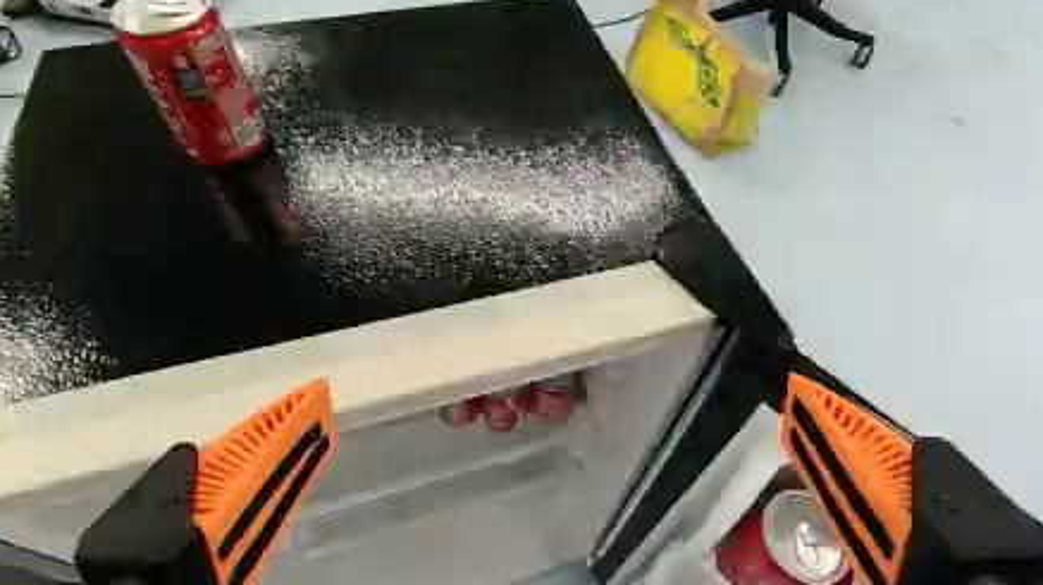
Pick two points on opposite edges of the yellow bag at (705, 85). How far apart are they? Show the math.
Physical size ≈ 47.7 cm
Edge pixels: (654, 6), (744, 144)
Size in pixels = sqrt((744 - 654)^2 + (144 - 6)^2) = 165 px
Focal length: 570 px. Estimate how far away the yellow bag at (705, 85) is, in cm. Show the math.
Distance from the camera = focal length * physical size / size in pixels = 570 * 47.7 / 165 = 164.8 cm
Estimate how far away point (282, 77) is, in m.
0.464
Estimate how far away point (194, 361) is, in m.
0.310
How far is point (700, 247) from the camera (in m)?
0.365
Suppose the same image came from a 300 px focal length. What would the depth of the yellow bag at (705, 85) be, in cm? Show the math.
Distance from the camera = focal length * physical size / size in pixels = 300 * 47.7 / 165 = 86.7 cm
